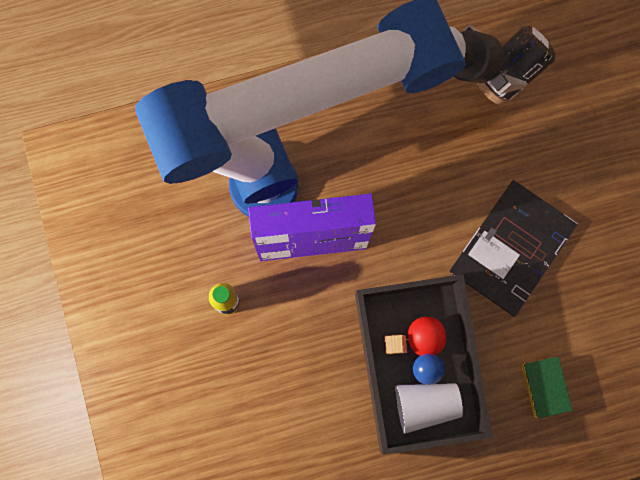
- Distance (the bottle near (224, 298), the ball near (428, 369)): 1.3 ft
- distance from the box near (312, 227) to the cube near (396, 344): 1.0 ft
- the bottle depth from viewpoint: 5.3 ft
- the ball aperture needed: 0.2 ft
